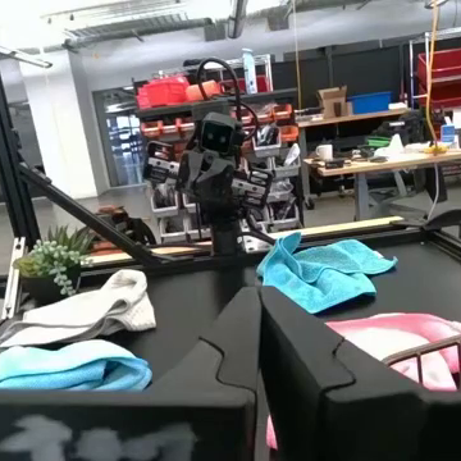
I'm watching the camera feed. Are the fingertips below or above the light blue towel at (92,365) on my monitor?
Above

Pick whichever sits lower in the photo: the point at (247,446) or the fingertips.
The point at (247,446)

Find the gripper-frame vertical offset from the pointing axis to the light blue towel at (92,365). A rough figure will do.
208 millimeters down

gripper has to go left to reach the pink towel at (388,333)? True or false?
False

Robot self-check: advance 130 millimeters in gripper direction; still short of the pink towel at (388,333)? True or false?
True

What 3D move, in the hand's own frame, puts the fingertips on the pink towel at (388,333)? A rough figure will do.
162 millimeters to the right, then 183 millimeters down, then 256 millimeters forward

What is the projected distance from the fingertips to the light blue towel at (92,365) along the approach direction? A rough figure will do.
239 millimeters

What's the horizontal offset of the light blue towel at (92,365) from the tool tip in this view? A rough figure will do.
132 millimeters to the left

